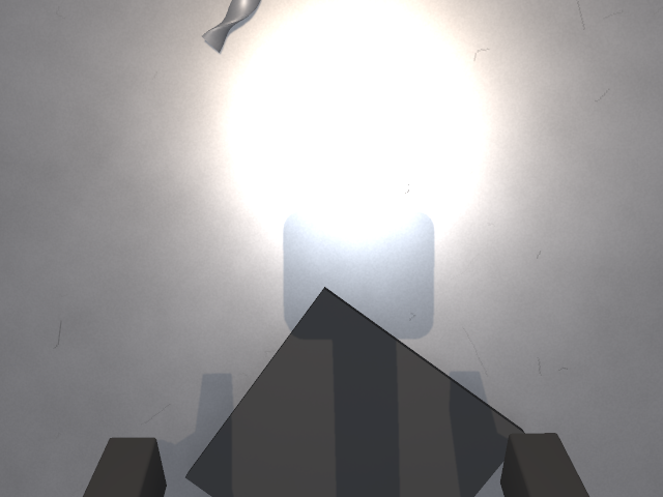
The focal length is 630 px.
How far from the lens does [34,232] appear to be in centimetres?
21.1

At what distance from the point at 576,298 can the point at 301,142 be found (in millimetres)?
103

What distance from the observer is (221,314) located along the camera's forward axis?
212 mm

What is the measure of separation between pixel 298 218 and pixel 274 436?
74 mm

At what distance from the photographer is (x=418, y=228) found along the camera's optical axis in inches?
8.14

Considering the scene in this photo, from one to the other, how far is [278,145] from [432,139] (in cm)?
5.0

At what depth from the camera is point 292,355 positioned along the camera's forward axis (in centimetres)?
20.9

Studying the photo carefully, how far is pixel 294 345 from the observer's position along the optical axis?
20.8 cm

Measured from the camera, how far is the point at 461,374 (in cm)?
21.2

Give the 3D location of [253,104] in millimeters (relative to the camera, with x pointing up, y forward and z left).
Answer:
(47, 204, 26)

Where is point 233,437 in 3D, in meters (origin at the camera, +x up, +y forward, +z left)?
(-0.065, 0.213, 0.033)

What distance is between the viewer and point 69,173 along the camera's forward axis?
0.208 m

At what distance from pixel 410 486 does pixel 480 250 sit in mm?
83

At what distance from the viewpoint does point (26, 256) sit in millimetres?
212
